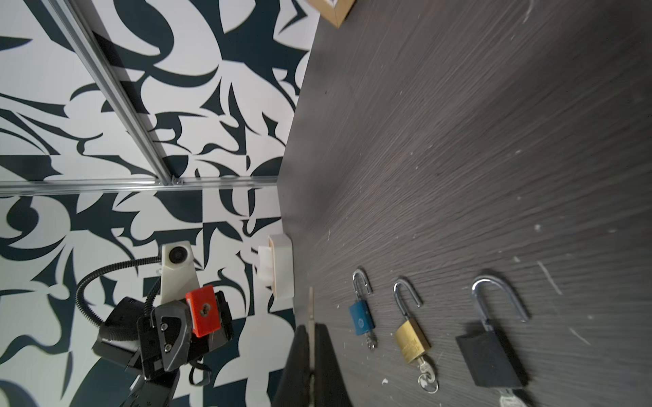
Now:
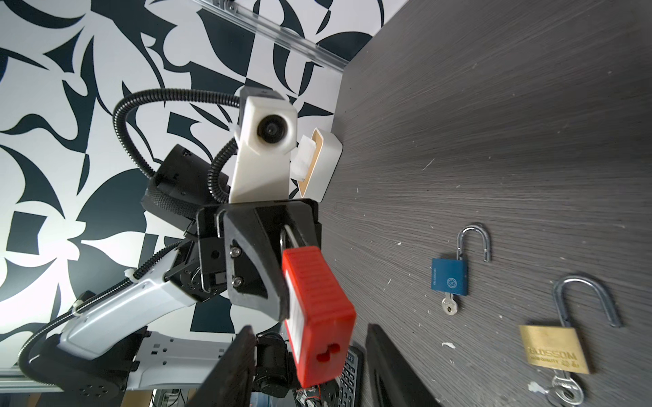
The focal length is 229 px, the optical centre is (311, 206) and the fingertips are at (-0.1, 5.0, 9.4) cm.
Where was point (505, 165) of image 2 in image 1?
[353, 219]
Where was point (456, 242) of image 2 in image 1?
[355, 287]
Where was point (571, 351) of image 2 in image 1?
[413, 338]
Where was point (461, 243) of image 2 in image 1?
[356, 286]
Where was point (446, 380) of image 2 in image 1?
out of view
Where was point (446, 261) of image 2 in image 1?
[354, 306]
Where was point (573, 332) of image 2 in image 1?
[408, 322]
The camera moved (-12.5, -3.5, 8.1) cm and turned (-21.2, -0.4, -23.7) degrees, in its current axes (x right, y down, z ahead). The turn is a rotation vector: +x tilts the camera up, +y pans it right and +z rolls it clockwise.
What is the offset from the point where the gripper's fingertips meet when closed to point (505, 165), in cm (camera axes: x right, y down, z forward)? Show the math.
Same point in image 1: (353, 219)
Lens distortion: small
With the camera's turn undone = (353, 219) rotated by (21.2, 0.4, 23.7) degrees = (365, 152)
Shift in x = 365 - 505 = -140 px
Pixels from centre = 365 - 311 = 54 px
Depth = (focal length * move right - pixels from centre * move ahead) / shift = (229 * (-12.5) - 54 * 8.1) / (-140) = (-2862.5 - 437.4) / (-140) = -3299.9 / (-140) = 23.6 cm
Right of the camera ≈ 20.1 cm
Down from the camera ≈ -4.0 cm
Offset = (right, down, depth) - fingertips = (20.1, -4.0, 23.6) - (-0.1, 5.0, 9.4) = (20.2, -9.0, 14.2) cm
Between the fingers? no
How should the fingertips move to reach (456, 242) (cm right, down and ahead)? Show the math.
Same point in image 1: (355, 287)
Lens distortion: small
With the camera's turn undone = (355, 287) rotated by (21.2, 0.4, 23.7) degrees = (336, 212)
Shift in x = 336 - 456 = -120 px
Pixels from centre = 336 - 311 = 25 px
Depth = (focal length * move right - pixels from centre * move ahead) / shift = (229 * (-12.5) - 25 * 8.1) / (-120) = (-2862.5 - 202.5) / (-120) = -3065 / (-120) = 25.5 cm
Right of the camera ≈ 16.3 cm
Down from the camera ≈ 3.8 cm
Offset = (right, down, depth) - fingertips = (16.3, 3.8, 25.5) - (-0.1, 5.0, 9.4) = (16.4, -1.2, 16.1) cm
Between the fingers? no
